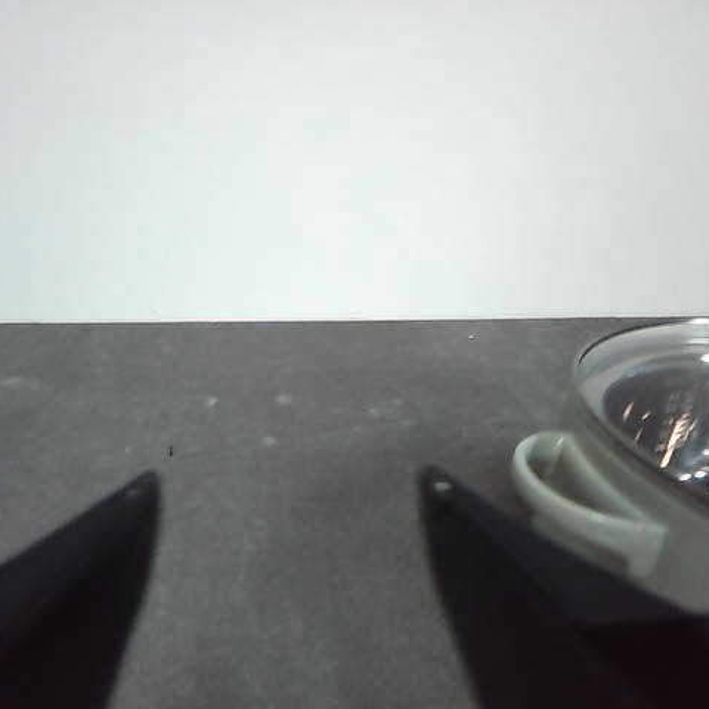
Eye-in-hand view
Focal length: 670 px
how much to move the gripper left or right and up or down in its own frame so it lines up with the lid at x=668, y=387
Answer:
21.2 cm right; 7.8 cm down
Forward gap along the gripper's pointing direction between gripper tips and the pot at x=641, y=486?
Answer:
around 11.2 cm
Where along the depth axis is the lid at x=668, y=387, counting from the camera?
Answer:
around 37.9 cm
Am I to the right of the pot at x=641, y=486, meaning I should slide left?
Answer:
no
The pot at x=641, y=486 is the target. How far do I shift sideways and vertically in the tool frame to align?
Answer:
13.6 cm right; 6.7 cm down
